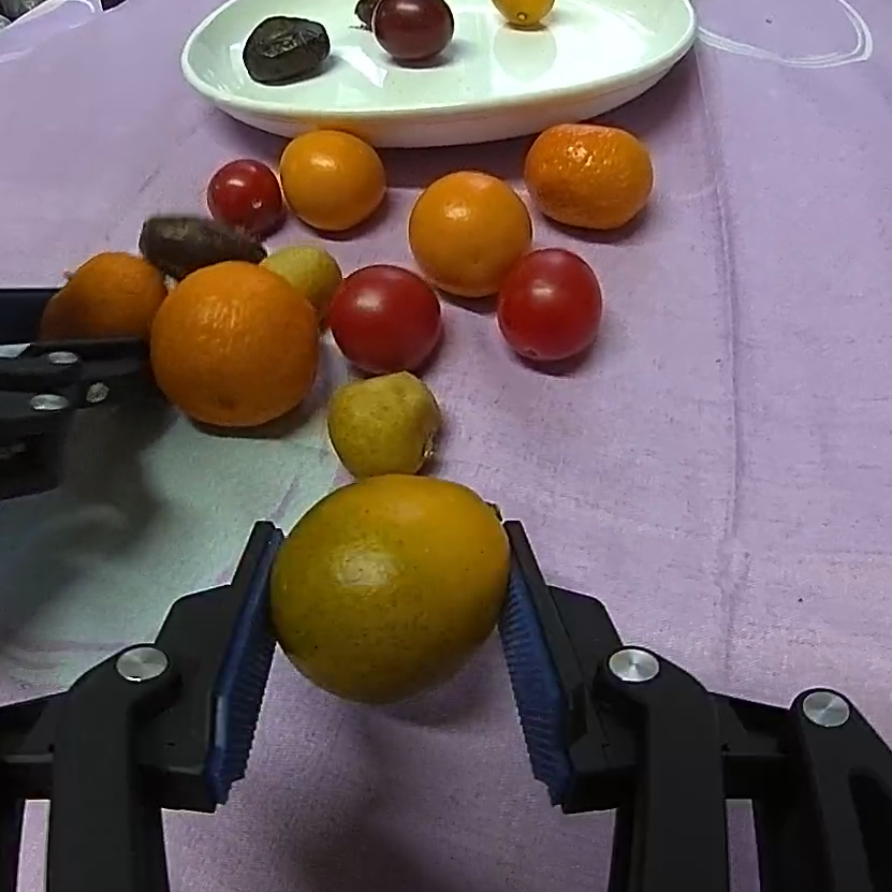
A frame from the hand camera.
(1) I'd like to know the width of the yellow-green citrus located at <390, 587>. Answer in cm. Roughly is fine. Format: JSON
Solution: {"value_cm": 4}
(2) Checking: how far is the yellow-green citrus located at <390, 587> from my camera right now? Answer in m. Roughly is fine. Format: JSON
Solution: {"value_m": 0.09}
